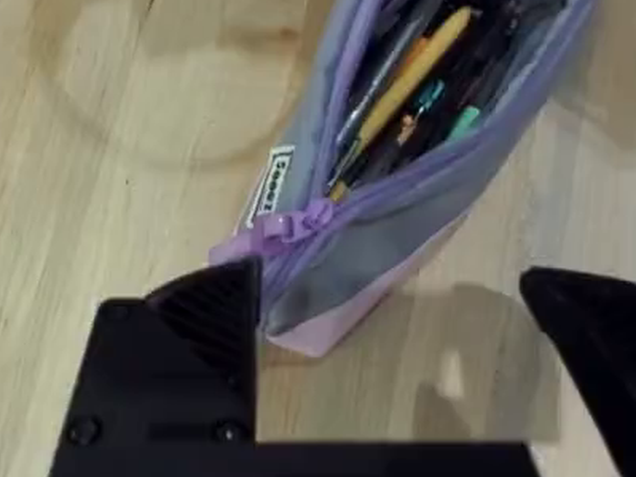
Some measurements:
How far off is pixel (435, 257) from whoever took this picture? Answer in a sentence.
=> That's 0.312 m.
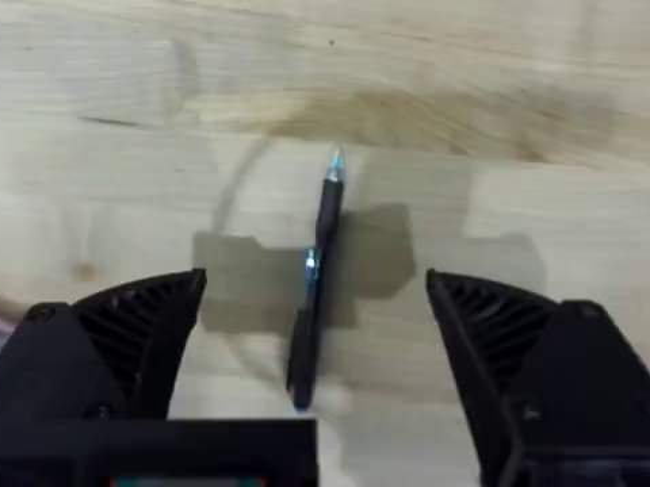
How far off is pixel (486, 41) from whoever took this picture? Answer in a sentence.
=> That's 0.255 m.
